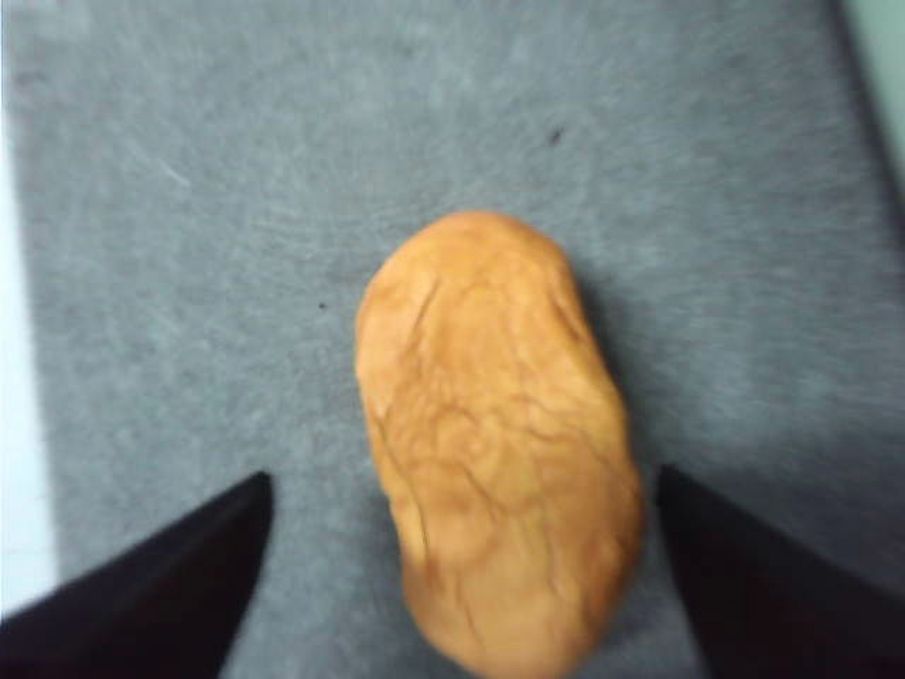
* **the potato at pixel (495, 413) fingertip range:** 18 millimetres
